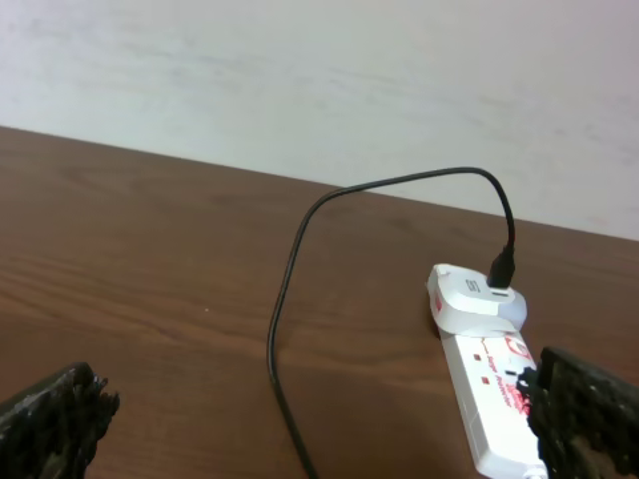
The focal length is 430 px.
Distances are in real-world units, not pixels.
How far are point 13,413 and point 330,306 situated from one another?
33.5 cm

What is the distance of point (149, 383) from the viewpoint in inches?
11.38

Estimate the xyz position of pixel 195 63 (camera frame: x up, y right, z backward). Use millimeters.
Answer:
(232, -164, -561)

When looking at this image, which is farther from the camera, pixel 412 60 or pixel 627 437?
pixel 412 60

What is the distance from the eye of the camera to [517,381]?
31.5 cm

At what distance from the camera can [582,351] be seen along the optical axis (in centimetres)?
40.6

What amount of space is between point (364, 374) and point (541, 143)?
0.433 metres

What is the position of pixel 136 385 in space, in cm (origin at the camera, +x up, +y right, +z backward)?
(-9.8, -12.3, -28.6)

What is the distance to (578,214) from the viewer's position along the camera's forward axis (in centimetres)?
63.4

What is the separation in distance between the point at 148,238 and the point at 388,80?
355mm

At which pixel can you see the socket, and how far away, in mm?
(487, 379), 313 mm

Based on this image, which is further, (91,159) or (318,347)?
(91,159)

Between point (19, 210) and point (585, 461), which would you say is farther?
point (19, 210)

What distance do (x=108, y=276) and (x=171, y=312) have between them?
7.4cm

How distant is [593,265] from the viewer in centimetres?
55.9

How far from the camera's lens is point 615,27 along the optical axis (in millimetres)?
514

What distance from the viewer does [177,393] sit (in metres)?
0.287

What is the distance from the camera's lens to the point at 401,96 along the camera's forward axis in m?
0.567

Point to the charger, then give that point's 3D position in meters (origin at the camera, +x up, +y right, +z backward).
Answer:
[273, 339], at (-0.080, -0.037, -0.342)
